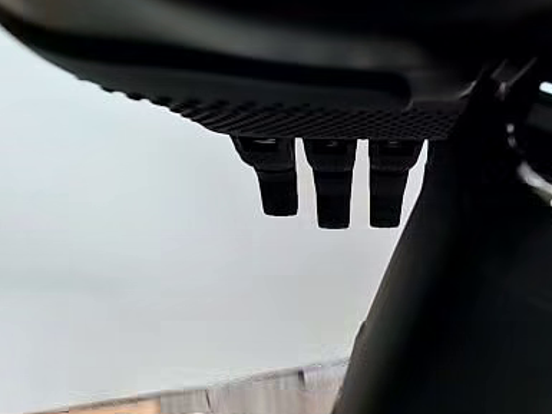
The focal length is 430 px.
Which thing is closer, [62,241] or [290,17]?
[290,17]

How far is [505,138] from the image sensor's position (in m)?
0.06

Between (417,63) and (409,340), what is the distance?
0.05m

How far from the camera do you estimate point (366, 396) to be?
92 mm

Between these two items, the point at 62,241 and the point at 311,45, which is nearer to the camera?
the point at 311,45

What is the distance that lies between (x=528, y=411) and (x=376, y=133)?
0.193ft

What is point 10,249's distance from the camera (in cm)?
54.5

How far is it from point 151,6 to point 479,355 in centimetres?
7.2

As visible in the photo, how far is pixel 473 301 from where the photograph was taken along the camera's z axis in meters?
0.07

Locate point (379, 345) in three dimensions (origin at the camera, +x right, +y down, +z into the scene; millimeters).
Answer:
(21, 29, 86)

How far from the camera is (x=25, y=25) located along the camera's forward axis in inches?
2.65

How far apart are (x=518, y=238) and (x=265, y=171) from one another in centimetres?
12.3

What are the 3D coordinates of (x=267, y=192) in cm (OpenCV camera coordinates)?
(-0.3, -0.6, 19.7)

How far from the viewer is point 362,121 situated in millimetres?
79

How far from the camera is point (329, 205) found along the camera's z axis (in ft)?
0.66

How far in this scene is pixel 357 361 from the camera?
0.10 meters

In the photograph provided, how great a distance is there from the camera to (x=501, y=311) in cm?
6.4

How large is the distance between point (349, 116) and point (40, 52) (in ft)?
0.15

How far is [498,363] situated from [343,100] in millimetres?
52

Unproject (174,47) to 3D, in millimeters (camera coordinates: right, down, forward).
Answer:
(-14, -22, 66)
